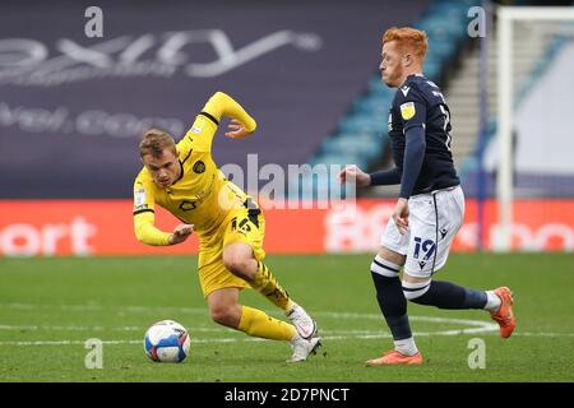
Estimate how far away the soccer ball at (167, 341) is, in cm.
1753.1
